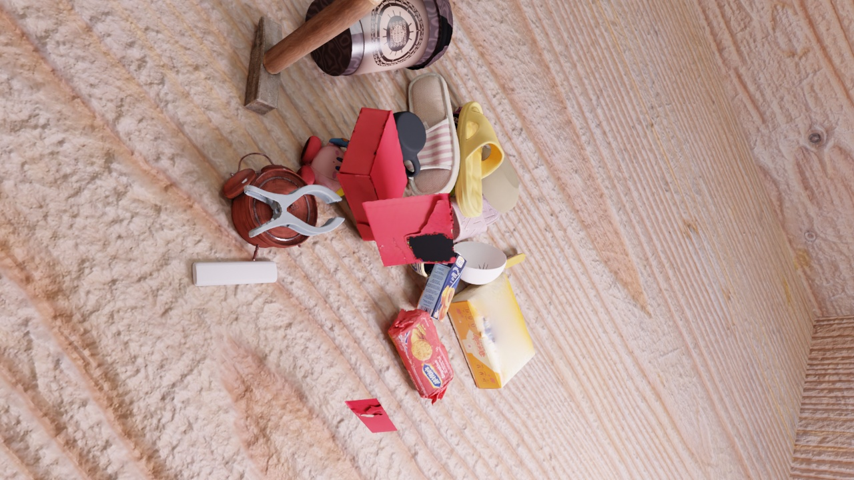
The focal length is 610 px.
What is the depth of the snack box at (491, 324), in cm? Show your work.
Endpoints: (471, 285), (508, 381)
True span ≈ 21.0 cm
Apparent span = sqrt((508 - 471)^2 + (381 - 285)^2) = 103 px
Distance = focal length * true span / apparent span = 610 * 21.0 / 103 = 124.4 cm
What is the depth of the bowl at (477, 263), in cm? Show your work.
Endpoints: (454, 252), (503, 252)
True span ≈ 9.7 cm
Apparent span = 503 - 454 = 49 px
Distance = focal length * true span / apparent span = 610 * 9.7 / 49 = 120.8 cm
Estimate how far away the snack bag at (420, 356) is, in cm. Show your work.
Endpoints: (401, 309), (443, 395)
True span ≈ 17.2 cm
Apparent span = sqrt((443 - 401)^2 + (395 - 309)^2) = 96 px
Distance = focal length * true span / apparent span = 610 * 17.2 / 96 = 109.3 cm
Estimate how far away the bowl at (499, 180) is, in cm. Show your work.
Endpoints: (514, 168), (486, 201)
True span ≈ 9.4 cm
Apparent span = sqrt((514 - 486)^2 + (201 - 168)^2) = 43 px
Distance = focal length * true span / apparent span = 610 * 9.4 / 43 = 133.3 cm
